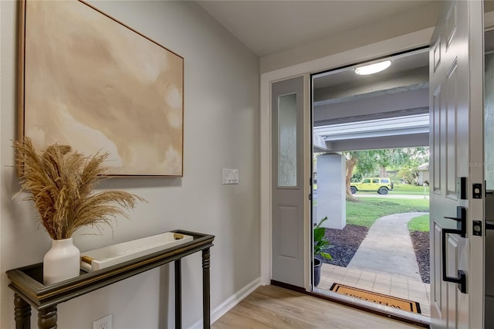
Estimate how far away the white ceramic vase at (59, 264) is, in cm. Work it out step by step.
Endpoints: (61, 239), (61, 281)
Real size ≈ 15.2 cm
Size in pixels = 281 - 239 = 42 px
Focal length ≈ 230 px
Depth = focal length · real size / size in pixels = 230 · 15.2 / 42 = 83.2 cm
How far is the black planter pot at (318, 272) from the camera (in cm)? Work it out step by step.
Endpoints: (317, 258), (317, 286)
Real size ≈ 32.3 cm
Size in pixels = 286 - 258 = 28 px
Depth = focal length · real size / size in pixels = 230 · 32.3 / 28 = 265.3 cm
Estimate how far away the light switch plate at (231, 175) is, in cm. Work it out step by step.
Endpoints: (222, 176), (238, 176)
Real size ≈ 14.8 cm
Size in pixels = 238 - 222 = 16 px
Depth = focal length · real size / size in pixels = 230 · 14.8 / 16 = 212.8 cm
